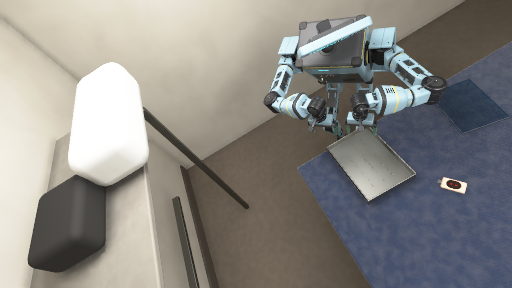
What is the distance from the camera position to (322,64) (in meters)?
1.422

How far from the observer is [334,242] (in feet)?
6.554

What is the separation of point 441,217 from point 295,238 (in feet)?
3.721

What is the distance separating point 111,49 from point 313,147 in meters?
1.778

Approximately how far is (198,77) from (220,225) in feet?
4.246

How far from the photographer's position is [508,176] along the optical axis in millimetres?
1178

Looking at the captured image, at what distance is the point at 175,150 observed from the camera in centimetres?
272.0

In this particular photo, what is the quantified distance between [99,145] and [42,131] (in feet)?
2.394

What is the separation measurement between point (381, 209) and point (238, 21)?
162.9cm

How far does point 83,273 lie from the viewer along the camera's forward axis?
87.8cm

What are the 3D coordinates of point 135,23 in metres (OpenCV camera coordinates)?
(-0.803, -0.803, 1.827)

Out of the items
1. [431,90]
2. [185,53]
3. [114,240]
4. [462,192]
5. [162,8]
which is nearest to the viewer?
[114,240]

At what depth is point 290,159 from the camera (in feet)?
8.304

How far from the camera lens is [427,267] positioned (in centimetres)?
111.2

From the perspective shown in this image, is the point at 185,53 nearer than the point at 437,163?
No

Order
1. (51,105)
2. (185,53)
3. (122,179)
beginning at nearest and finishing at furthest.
1. (122,179)
2. (51,105)
3. (185,53)

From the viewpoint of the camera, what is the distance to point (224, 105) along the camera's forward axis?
256.3 cm

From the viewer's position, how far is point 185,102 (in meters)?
2.385

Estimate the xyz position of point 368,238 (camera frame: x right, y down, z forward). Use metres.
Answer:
(0.514, 0.432, 1.252)

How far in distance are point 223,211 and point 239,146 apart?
70.0cm

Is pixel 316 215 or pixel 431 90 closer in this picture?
pixel 431 90

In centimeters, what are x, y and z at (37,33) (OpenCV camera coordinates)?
(-133.1, -67.3, 167.0)

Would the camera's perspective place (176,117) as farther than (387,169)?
Yes
